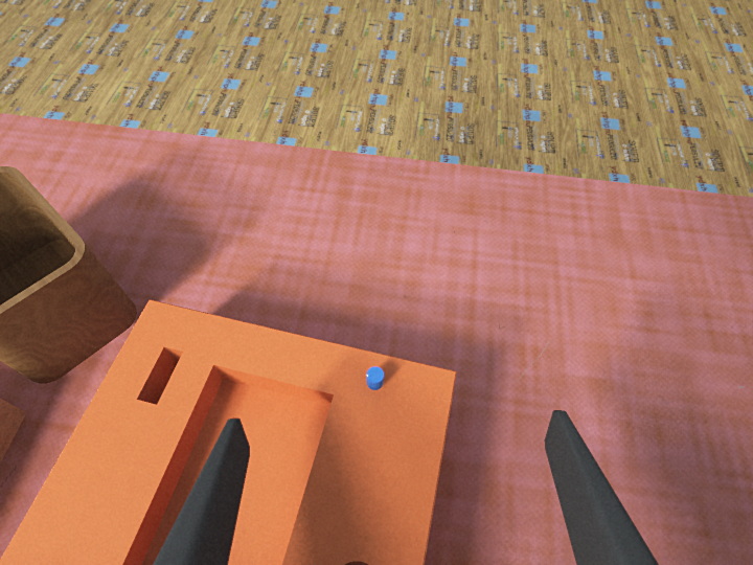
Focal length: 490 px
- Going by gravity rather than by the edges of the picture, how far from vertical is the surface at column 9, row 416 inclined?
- 0°.
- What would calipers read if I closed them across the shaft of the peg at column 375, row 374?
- 0.006 m.
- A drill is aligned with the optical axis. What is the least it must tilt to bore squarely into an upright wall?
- 58°.
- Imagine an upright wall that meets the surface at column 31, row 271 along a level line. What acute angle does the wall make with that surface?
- 90°.
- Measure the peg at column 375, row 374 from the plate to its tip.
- 0.007 m.
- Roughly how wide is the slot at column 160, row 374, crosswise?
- 0.007 m.
